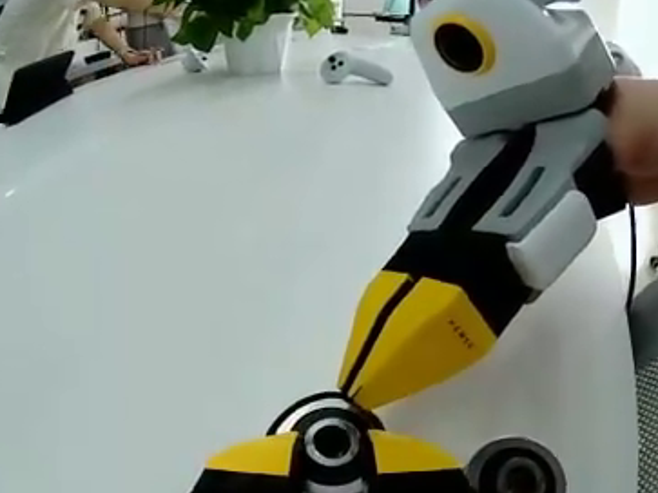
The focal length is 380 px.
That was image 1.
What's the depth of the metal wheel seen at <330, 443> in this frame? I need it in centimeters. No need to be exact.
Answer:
12 cm
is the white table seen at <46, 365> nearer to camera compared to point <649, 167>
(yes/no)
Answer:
no
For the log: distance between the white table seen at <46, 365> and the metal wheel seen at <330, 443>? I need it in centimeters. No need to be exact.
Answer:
16 cm
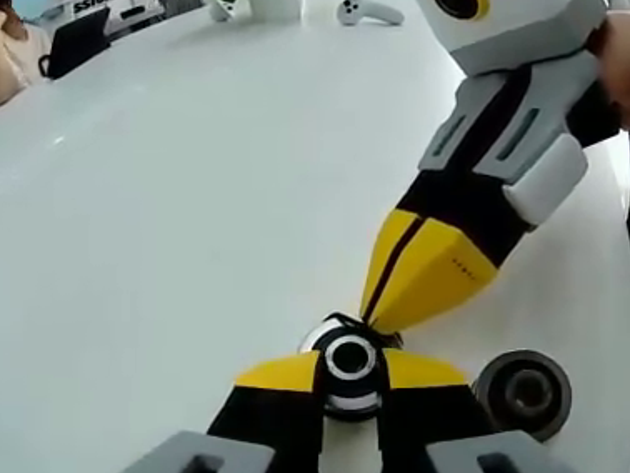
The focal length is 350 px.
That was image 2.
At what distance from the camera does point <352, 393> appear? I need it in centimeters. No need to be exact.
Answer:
12 cm
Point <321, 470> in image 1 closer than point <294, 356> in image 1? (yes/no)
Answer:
yes
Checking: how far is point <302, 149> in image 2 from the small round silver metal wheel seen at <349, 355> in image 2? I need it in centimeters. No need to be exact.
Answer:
18 cm
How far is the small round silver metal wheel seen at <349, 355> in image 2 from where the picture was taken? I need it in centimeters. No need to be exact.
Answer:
13 cm
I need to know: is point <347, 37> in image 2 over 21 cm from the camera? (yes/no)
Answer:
yes
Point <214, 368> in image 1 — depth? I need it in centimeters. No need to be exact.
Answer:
17 cm
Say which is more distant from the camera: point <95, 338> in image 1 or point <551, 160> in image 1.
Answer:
point <95, 338> in image 1
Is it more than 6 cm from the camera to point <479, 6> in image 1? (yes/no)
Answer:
yes
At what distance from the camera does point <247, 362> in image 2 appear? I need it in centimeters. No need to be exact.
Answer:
15 cm
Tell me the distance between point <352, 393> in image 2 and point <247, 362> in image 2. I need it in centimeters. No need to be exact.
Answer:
5 cm
